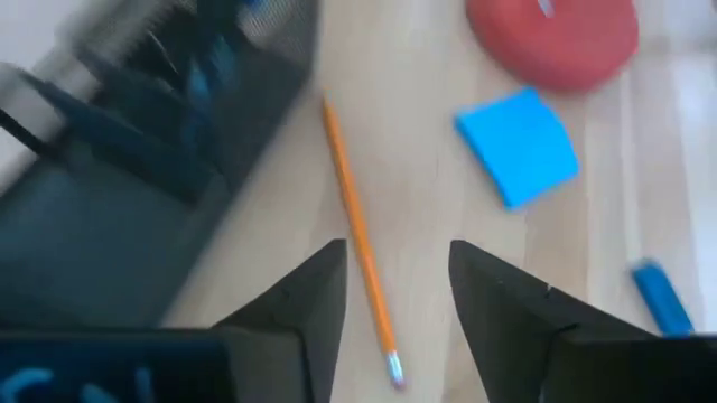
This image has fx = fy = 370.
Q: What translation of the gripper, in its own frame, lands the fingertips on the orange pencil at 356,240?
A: 1.1cm left, 4.4cm down, 10.3cm forward
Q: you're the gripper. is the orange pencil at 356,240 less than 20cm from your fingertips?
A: yes
